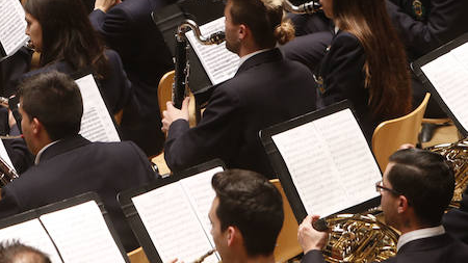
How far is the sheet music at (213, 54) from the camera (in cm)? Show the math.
Endpoints: (204, 23), (228, 79)
Real size ≈ 23.5 cm
Size in the image = √((228 − 204)² + (79 − 23)²) = 61 px
Focal length ≈ 2280 px
Depth = focal length × real size / size in the image = 2280 × 23.5 / 61 = 878.4 cm
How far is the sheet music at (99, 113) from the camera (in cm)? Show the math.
Endpoints: (78, 78), (103, 142)
Real size ≈ 24.3 cm
Size in the image = √((103 − 78)² + (142 − 78)²) = 69 px
Depth = focal length × real size / size in the image = 2280 × 24.3 / 69 = 803.0 cm
